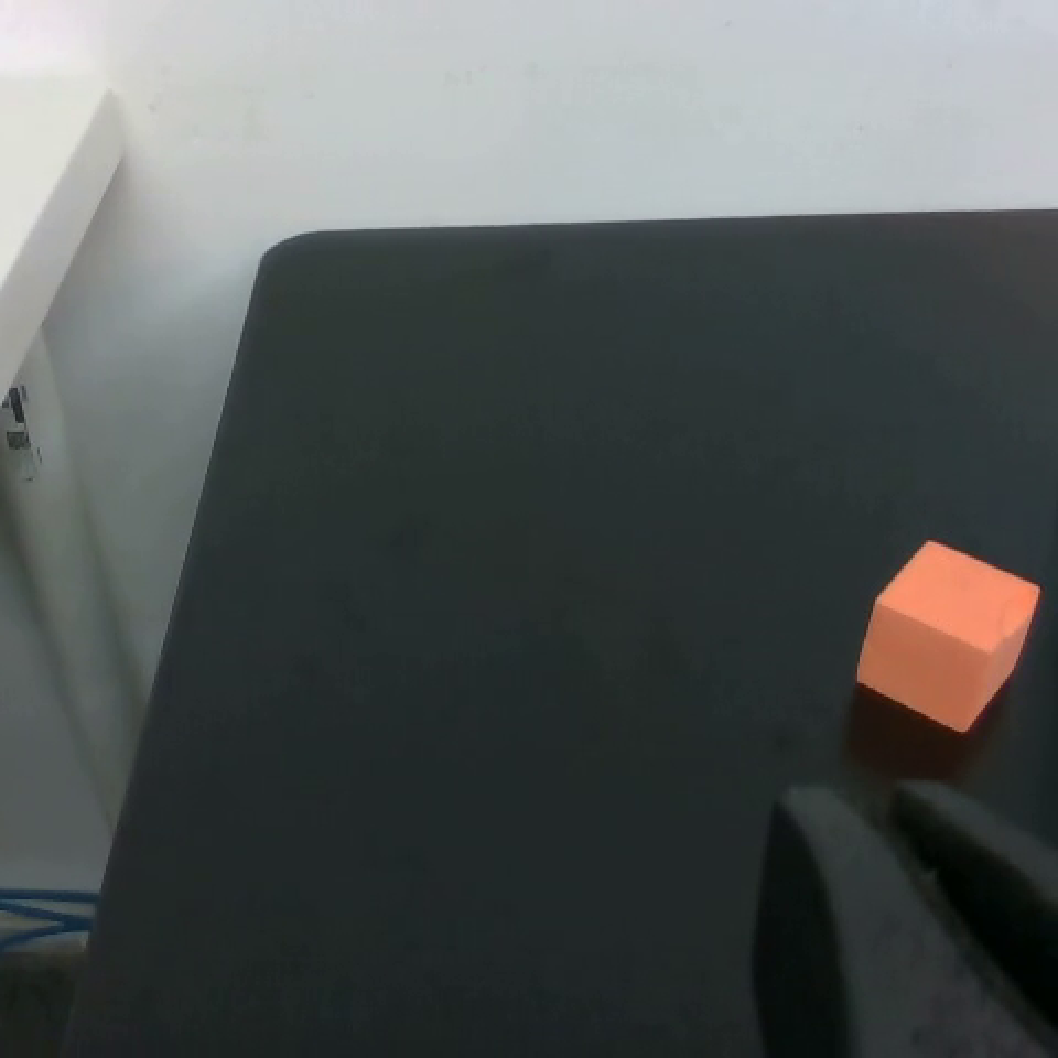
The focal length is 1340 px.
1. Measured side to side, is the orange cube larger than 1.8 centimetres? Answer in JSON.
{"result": true}
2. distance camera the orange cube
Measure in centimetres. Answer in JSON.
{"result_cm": 37.3}
